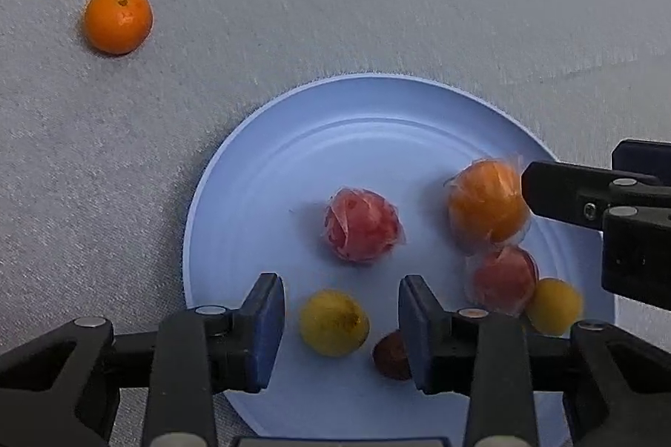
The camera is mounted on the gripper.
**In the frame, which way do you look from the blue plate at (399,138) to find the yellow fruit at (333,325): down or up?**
down

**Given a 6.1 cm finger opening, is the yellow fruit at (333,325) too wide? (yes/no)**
no

